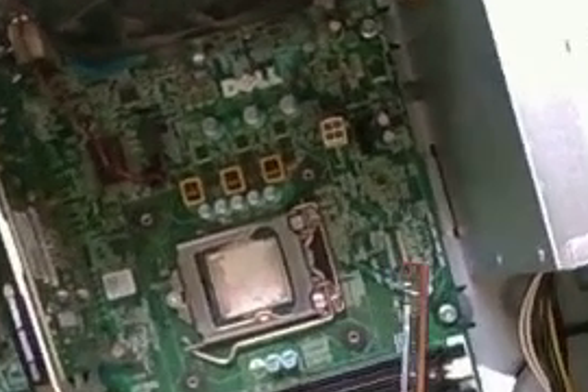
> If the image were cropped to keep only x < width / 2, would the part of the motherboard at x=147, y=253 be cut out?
no
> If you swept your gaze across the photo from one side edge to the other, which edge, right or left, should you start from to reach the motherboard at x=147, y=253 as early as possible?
left
